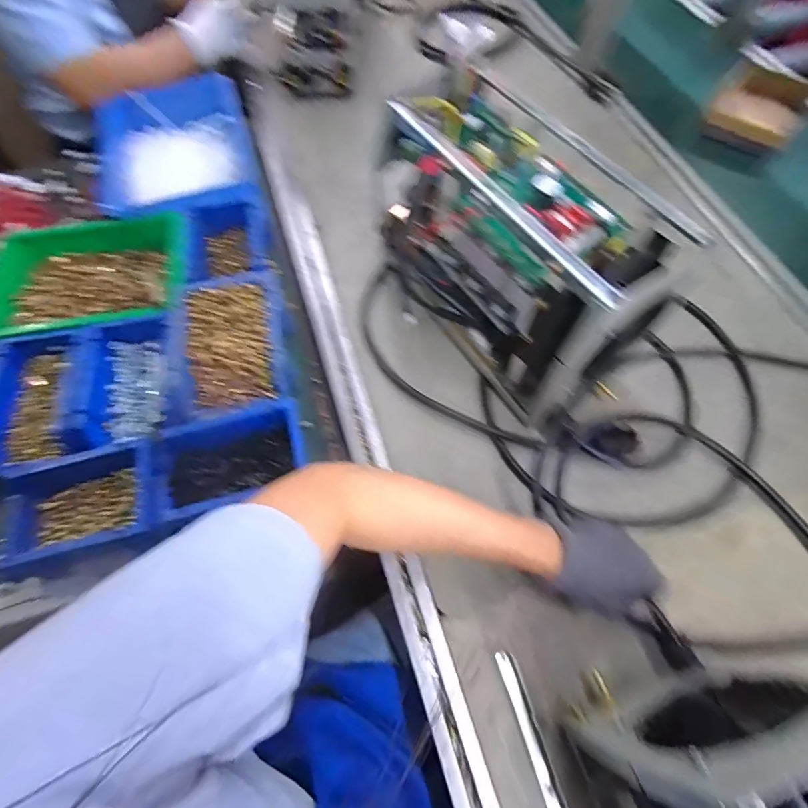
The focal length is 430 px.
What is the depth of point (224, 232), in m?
0.560
